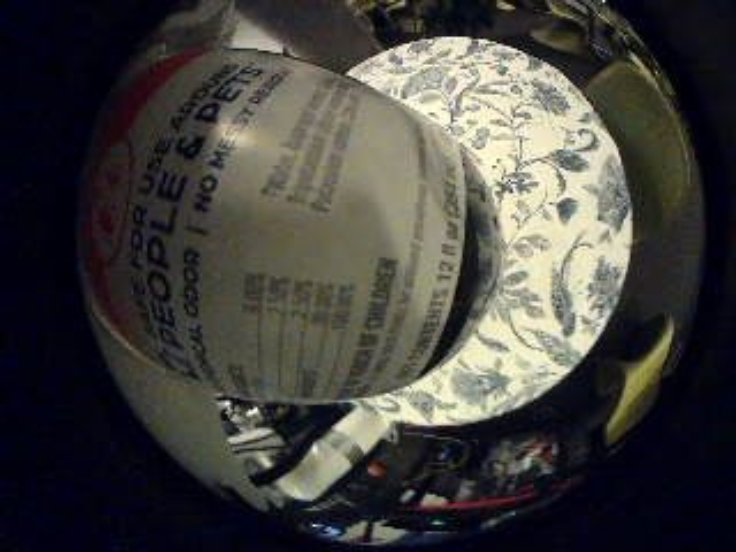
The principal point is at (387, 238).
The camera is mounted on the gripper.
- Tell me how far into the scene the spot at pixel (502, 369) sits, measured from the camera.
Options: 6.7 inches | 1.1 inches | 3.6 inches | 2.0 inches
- 6.7 inches
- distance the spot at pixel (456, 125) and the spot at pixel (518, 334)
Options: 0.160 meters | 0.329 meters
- 0.329 meters
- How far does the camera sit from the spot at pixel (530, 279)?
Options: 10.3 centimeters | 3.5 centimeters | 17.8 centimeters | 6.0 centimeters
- 17.8 centimeters
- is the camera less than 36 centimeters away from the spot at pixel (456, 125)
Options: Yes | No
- Yes
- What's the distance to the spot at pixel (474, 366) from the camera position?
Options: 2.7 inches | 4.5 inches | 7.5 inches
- 7.5 inches
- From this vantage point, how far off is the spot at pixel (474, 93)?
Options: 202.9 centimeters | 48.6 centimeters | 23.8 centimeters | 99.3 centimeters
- 23.8 centimeters
